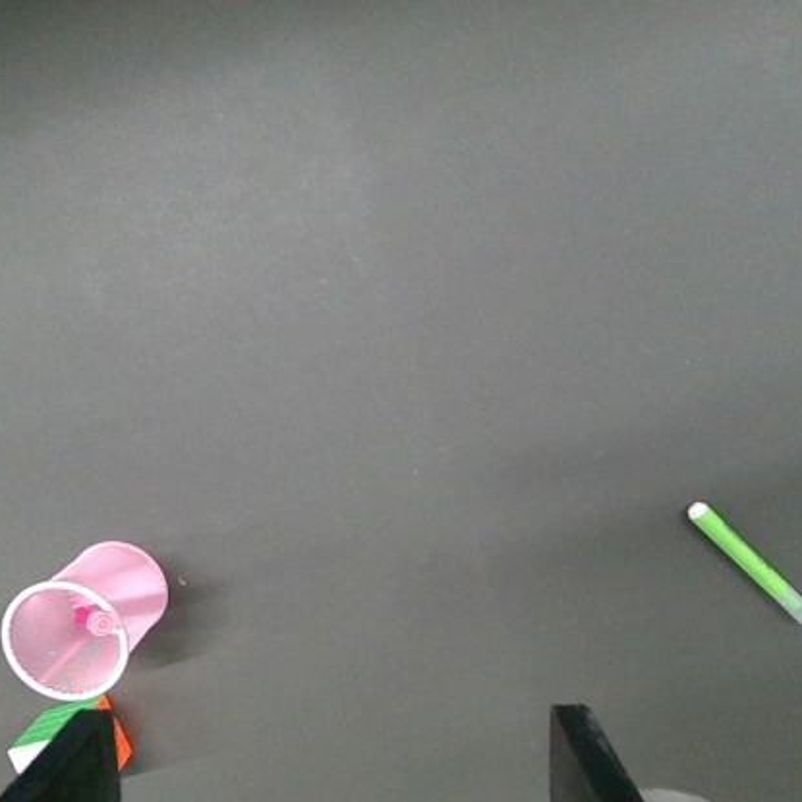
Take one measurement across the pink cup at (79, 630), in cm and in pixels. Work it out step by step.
Actual size ≈ 12.4 cm
Opposite edges: (16, 673), (163, 576)
Size in the image = √((163 − 16)² + (673 − 576)²) = 176 px
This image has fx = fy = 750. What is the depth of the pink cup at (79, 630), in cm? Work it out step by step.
Depth = focal length × actual size ÷ size in the image = 750 × 12.4 ÷ 176 = 52.8 cm
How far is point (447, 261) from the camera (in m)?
0.532
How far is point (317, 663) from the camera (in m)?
0.614
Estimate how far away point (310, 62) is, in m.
0.506
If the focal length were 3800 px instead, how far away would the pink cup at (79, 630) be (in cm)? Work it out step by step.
Depth = focal length × actual size ÷ size in the image = 3800 × 12.4 ÷ 176 = 267.7 cm
